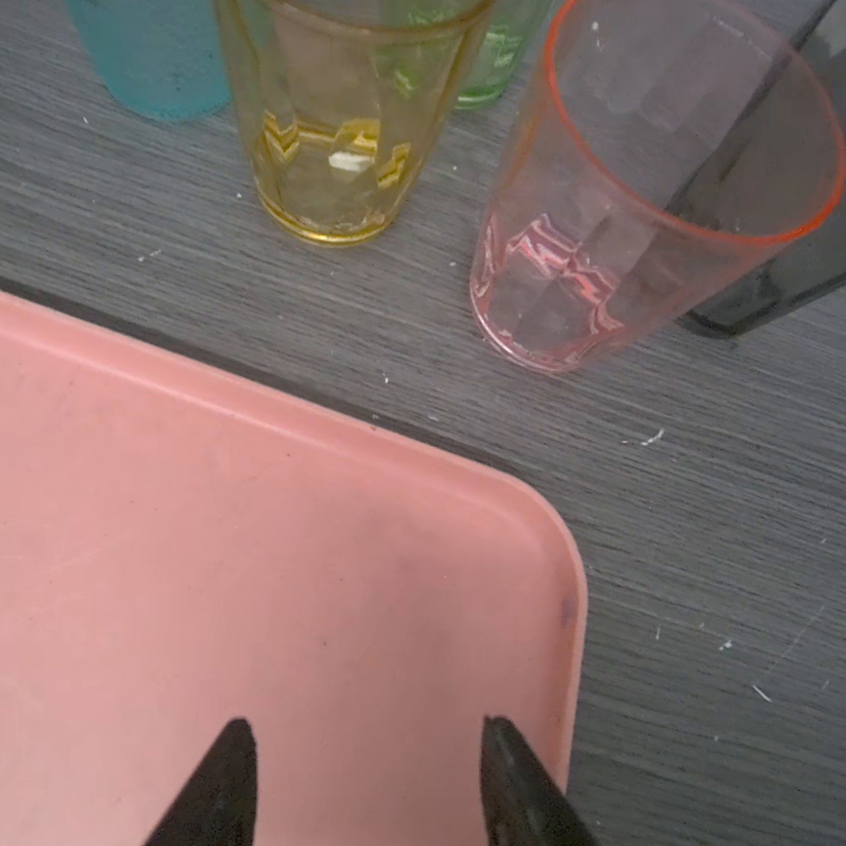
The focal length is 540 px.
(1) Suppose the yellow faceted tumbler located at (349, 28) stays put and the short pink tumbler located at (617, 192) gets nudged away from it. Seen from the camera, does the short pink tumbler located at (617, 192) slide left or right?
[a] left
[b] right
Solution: [b]
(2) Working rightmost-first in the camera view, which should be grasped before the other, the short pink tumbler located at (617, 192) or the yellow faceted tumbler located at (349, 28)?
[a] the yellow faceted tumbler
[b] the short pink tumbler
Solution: [b]
